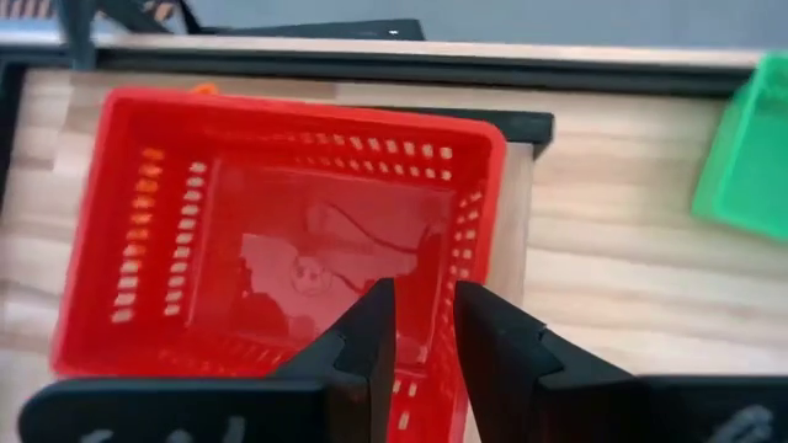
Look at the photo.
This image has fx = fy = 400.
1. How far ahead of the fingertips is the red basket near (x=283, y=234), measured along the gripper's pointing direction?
~9.2 cm
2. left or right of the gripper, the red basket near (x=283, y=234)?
Left
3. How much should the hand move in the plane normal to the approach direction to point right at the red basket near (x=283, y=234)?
Left: 6.5 cm; down: 2.1 cm
